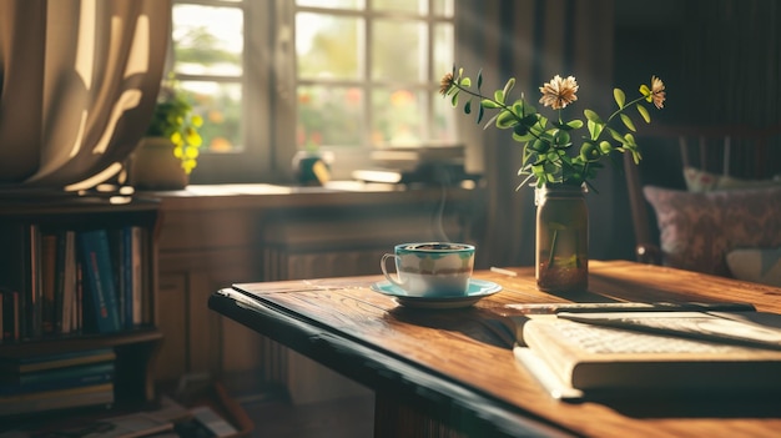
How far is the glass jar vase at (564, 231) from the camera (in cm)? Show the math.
Edges: (561, 183), (562, 293)
Real span ≈ 17.3 cm
Span in the image = sqrt((562 - 561)^2 + (293 - 183)^2) = 110 px
Focal length ≈ 910 px
Depth = focal length * real span / span in the image = 910 * 17.3 / 110 = 143.1 cm
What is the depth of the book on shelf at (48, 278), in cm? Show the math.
Edges: (49, 234), (47, 333)
Real span ≈ 24.6 cm
Span in the image = sqrt((49 - 47)^2 + (333 - 234)^2) = 99 px
Depth = focal length * real span / span in the image = 910 * 24.6 / 99 = 226.1 cm
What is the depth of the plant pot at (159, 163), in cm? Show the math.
Edges: (130, 174), (188, 174)
Real span ≈ 16.9 cm
Span in the image = 188 - 130 = 58 px
Depth = focal length * real span / span in the image = 910 * 16.9 / 58 = 265.2 cm
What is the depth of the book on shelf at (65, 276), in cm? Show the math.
Edges: (66, 231), (65, 333)
Real span ≈ 25.5 cm
Span in the image = sqrt((66 - 65)^2 + (333 - 231)^2) = 102 px
Depth = focal length * real span / span in the image = 910 * 25.5 / 102 = 227.5 cm
